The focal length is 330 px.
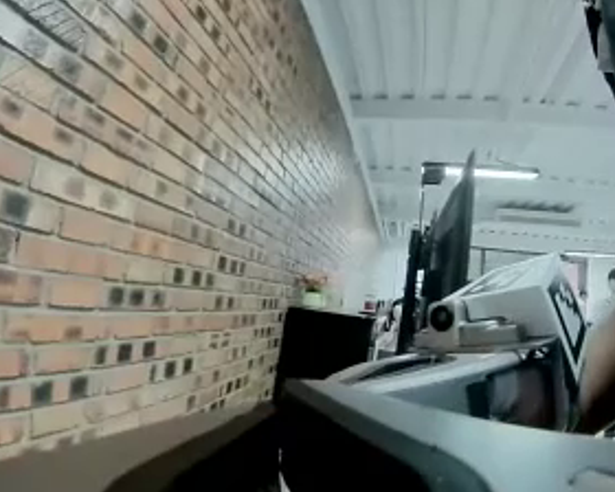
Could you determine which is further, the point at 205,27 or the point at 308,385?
the point at 205,27

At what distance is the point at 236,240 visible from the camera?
1117 millimetres

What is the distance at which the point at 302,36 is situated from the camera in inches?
59.61

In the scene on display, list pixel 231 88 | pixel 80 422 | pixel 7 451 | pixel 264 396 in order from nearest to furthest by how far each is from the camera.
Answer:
pixel 7 451
pixel 80 422
pixel 231 88
pixel 264 396

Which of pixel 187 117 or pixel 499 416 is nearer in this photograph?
pixel 499 416

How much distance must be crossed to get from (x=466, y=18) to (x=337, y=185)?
5.138ft

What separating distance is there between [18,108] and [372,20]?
243.1cm

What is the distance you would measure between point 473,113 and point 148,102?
3093 millimetres

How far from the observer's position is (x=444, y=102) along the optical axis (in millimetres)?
2909

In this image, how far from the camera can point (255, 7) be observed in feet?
3.362

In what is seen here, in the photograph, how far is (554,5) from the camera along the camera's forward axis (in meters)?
1.594

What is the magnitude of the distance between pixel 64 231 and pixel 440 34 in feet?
8.720

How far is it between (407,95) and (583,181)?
2.856 m

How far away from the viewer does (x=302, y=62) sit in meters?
1.554

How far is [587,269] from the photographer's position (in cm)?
394.8

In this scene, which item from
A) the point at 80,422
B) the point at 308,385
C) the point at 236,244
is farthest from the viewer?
the point at 236,244

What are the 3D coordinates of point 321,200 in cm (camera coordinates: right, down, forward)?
(9.6, -29.6, 216.4)

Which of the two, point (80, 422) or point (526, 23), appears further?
point (526, 23)

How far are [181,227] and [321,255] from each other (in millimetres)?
1580

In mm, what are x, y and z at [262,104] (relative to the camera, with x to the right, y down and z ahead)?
(-166, -537, 1177)

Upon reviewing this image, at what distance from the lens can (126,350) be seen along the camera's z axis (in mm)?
662

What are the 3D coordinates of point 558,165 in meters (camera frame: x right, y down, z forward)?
(3.169, -0.954, 3.588)

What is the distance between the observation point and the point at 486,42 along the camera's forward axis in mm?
2108
